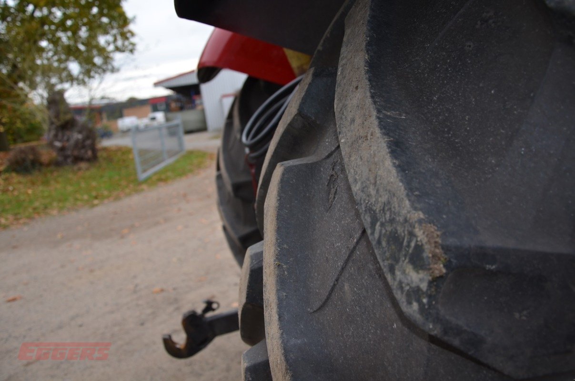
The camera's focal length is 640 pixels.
Input: What's the depth of the large tractor tire @ (239, 170) in this frame? Roughly is fine.
Output: 4.3 m
